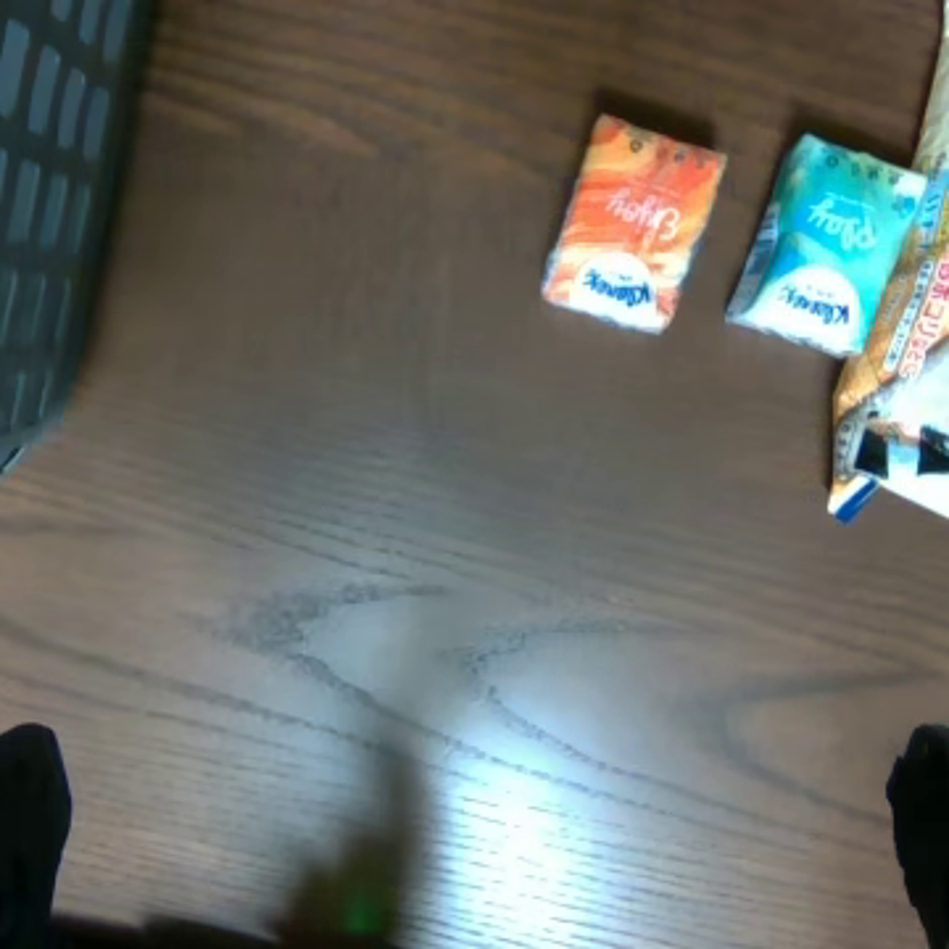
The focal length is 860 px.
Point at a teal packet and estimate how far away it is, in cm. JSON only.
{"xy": [847, 199], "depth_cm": 32.6}
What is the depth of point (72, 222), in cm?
32.0
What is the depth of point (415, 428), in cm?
37.7
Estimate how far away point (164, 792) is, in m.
0.406
